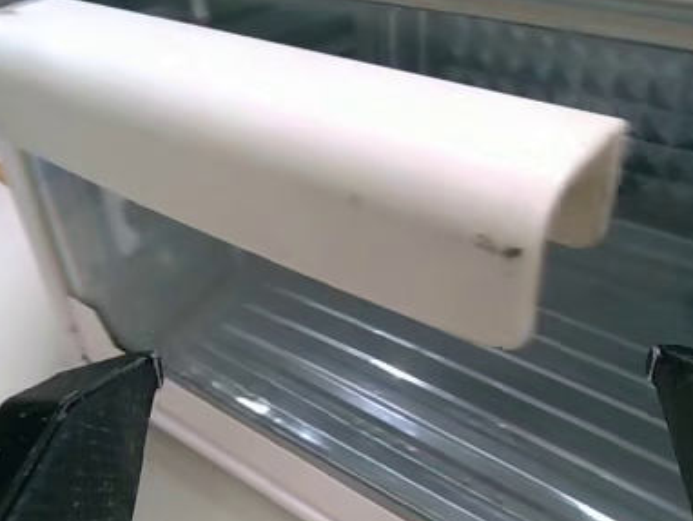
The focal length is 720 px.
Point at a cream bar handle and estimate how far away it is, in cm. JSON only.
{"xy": [416, 193], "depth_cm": 10.2}
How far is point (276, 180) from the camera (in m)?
0.12
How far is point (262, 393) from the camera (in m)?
0.27
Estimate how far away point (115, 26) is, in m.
0.15
